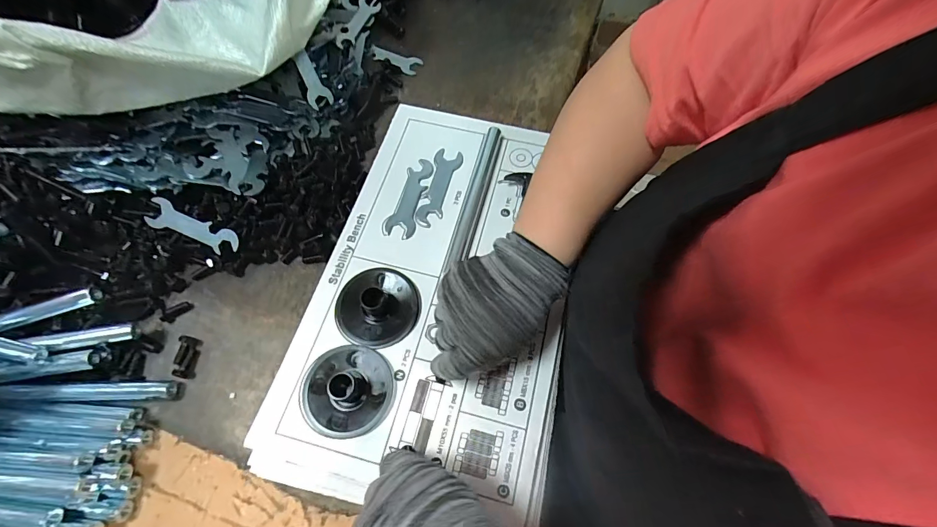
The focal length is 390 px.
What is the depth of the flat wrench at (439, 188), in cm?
40.5
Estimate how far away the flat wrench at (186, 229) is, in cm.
36.9
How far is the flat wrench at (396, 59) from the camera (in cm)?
50.3
